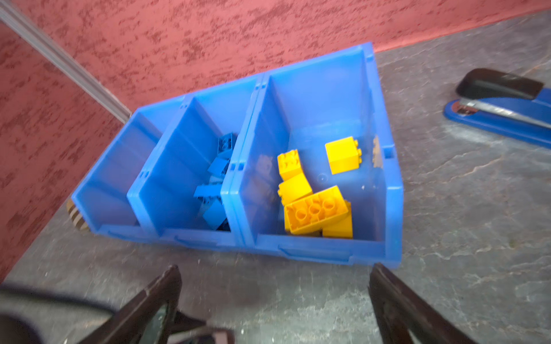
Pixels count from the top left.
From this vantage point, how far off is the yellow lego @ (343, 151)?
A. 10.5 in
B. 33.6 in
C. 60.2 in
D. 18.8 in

A.

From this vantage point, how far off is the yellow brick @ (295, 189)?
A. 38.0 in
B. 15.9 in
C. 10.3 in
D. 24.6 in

C.

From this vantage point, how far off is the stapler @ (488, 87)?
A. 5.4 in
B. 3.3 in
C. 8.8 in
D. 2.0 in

C.

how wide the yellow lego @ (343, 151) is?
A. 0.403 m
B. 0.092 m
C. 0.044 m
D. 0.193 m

C.

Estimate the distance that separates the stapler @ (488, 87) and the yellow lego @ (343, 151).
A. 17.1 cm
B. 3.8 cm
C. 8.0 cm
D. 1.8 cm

A.

